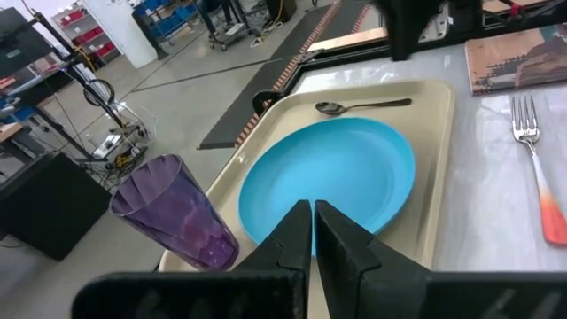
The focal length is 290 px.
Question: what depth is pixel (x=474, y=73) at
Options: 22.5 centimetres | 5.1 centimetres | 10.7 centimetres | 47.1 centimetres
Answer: 47.1 centimetres

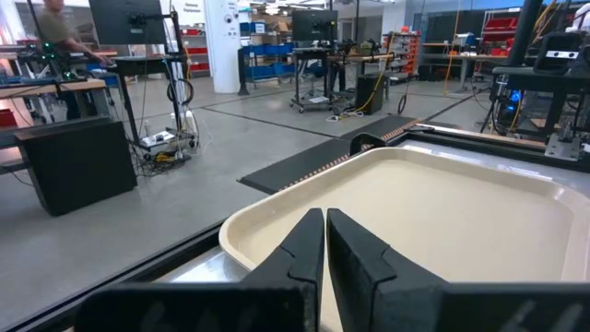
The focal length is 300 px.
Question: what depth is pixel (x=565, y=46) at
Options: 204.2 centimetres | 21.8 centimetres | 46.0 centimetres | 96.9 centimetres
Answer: 46.0 centimetres

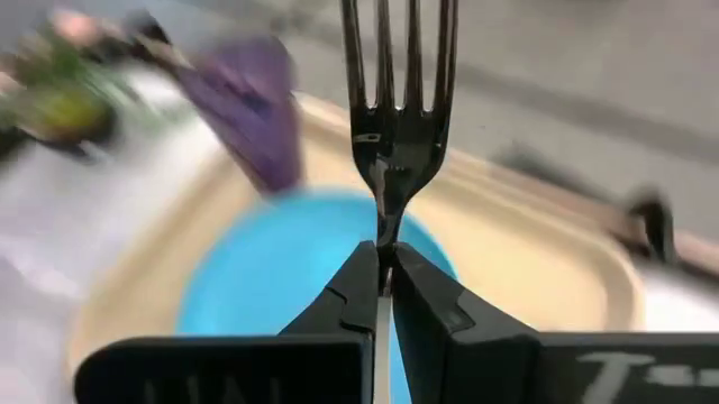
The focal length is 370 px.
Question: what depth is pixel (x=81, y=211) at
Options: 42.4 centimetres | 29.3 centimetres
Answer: 42.4 centimetres

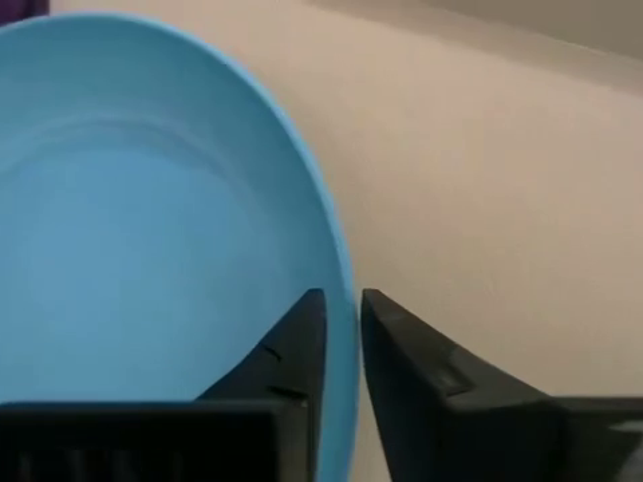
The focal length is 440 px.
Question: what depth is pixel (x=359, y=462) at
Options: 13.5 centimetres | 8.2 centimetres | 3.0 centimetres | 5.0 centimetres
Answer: 13.5 centimetres

